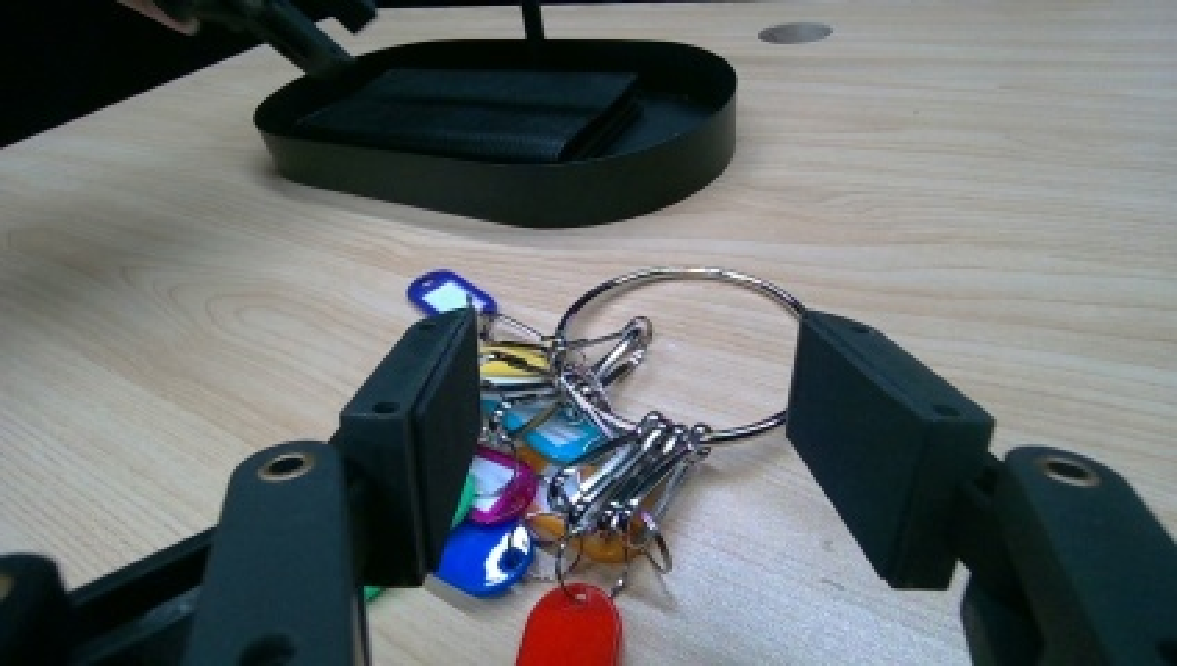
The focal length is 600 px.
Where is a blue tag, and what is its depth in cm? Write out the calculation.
Position in the image: (487, 553)
Opposite edges: (484, 525), (484, 595)
Apparent size = 595 - 525 = 70 px
Physical size ≈ 1.6 cm
Distance = focal length · physical size / apparent size = 600 · 1.6 / 70 = 13.7 cm
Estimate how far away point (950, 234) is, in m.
0.22
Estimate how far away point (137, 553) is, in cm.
16.5
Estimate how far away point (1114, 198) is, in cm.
22.6
